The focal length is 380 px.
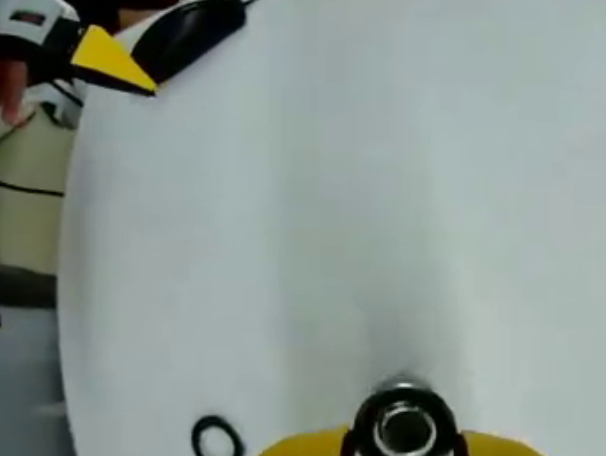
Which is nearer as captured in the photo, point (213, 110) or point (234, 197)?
point (234, 197)

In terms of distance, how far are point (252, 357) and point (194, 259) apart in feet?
0.227

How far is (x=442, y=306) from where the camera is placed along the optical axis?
0.180 m

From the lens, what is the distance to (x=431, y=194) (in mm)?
199

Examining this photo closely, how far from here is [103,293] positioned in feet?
0.780

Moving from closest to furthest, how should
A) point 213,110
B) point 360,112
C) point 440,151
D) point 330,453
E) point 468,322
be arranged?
point 330,453 → point 468,322 → point 440,151 → point 360,112 → point 213,110

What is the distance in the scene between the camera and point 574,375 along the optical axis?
14.9 cm

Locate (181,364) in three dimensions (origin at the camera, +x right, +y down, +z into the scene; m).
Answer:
(-0.076, 0.078, 0.207)

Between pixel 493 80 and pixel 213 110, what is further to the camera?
pixel 213 110

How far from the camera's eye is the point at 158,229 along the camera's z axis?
238mm

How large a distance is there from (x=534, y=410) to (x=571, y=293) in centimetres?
6.8

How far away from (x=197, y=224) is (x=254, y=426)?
0.406 feet

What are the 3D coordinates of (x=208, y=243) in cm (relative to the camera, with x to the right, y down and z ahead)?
(-5.8, 0.9, 22.5)

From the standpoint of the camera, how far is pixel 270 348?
0.644 feet

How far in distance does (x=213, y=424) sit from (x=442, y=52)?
278mm

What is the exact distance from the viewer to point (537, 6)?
8.93 inches

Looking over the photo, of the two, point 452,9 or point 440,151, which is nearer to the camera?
point 440,151

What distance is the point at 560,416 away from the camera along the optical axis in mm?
144

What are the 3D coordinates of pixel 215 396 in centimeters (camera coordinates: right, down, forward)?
(-5.4, 9.3, 19.6)

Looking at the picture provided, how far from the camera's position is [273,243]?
21.4 cm

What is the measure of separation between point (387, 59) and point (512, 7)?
4.80 inches

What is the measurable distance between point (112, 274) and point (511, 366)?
0.256 metres

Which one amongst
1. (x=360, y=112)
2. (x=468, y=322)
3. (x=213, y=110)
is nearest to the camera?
(x=468, y=322)
